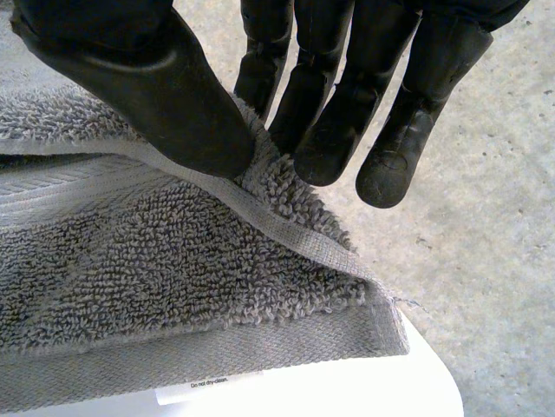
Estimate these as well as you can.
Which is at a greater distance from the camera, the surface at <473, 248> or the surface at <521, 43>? the surface at <473, 248>
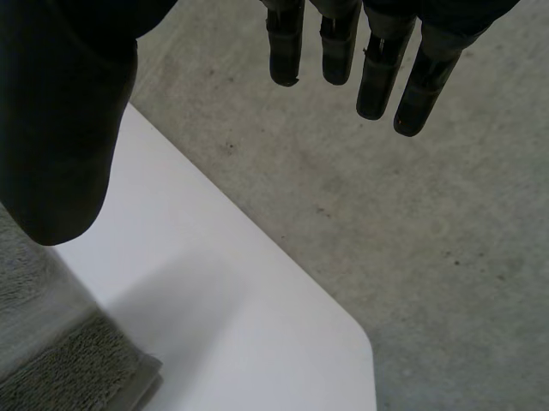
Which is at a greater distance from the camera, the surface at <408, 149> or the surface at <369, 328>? the surface at <369, 328>
